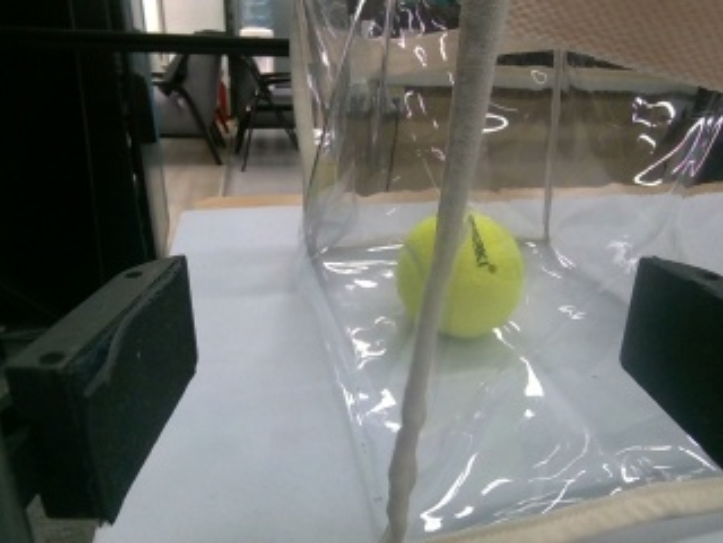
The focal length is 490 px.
- point column 136, row 236 vs point column 660, row 442 nearer camera: point column 660, row 442
- point column 502, row 421 camera depth: 219 millimetres
- depth of point column 276, row 451: 202 millimetres
- point column 647, row 458 z-depth: 203 millimetres
